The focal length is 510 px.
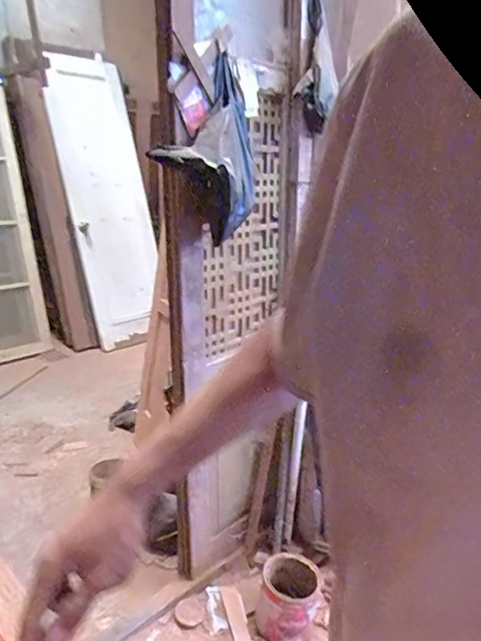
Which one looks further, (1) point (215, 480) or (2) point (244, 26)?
(1) point (215, 480)

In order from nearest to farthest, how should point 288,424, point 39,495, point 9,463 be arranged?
point 288,424
point 39,495
point 9,463

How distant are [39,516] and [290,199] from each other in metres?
1.551

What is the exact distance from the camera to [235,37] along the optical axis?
1418 millimetres

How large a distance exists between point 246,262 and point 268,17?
71.7 cm

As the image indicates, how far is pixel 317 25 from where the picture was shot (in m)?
1.581

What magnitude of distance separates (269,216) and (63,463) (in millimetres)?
1612

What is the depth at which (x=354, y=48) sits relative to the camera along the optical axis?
5.685 ft

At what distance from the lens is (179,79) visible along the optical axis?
4.284 ft

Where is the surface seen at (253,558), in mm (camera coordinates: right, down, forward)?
(46, 836, 1789)

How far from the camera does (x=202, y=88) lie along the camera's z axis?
1357 mm

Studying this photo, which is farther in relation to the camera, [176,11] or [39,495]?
[39,495]

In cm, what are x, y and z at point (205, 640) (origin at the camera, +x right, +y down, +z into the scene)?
(-10.2, 94.9, 151.1)

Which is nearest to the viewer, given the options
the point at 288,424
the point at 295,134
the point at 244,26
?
the point at 244,26

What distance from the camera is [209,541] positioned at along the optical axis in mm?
1697

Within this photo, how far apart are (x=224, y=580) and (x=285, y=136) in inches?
58.21

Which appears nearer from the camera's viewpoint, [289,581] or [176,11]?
[176,11]

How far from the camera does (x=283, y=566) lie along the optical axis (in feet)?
5.317

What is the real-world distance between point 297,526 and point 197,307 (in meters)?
0.885

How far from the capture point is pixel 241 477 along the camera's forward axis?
1773 mm

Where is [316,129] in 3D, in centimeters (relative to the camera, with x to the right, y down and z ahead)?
(23.7, -59.3, 158.1)

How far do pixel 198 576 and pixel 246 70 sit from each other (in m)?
1.583

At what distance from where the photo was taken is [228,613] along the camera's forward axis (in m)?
1.587
